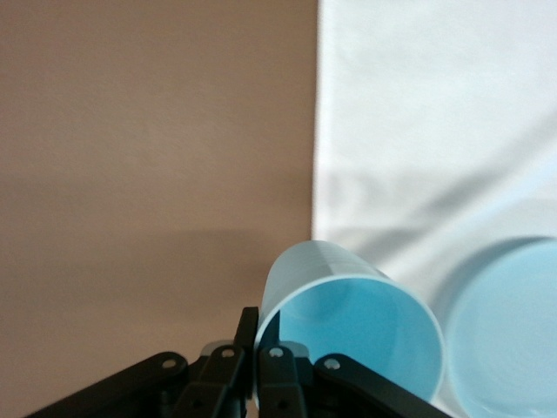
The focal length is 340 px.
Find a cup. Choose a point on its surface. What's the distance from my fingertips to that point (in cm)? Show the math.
Where the fingertips would meet: at (260, 340), depth ~ 16.4 cm
Cup: at (339, 305), depth ~ 21.9 cm
Ahead = object depth - fingertip depth = 21.9 - 16.4 = 5.5 cm
Right of the fingertips ~ 4.8 cm
Down from the fingertips ~ -0.2 cm
Straight-line distance = sqrt(ahead**2 + right**2 + down**2) = sqrt(5.5**2 + 4.8**2 + (-0.2)**2) = 7.3 cm
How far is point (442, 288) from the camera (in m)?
0.289
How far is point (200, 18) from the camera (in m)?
0.257
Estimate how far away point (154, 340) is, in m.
0.294
